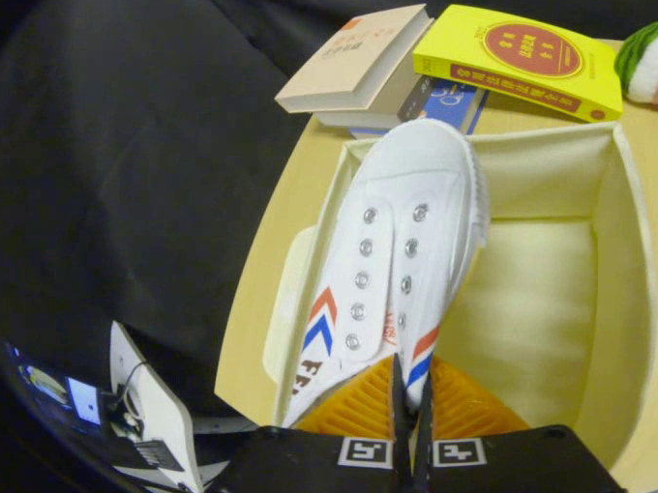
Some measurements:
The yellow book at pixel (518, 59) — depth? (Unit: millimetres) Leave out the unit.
259
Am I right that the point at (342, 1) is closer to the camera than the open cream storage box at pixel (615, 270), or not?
No
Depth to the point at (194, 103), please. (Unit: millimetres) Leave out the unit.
676
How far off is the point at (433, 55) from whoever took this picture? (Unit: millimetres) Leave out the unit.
299
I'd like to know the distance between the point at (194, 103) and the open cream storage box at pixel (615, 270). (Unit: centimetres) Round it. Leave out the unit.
89
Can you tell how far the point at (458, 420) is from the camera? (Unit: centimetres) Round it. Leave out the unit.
8
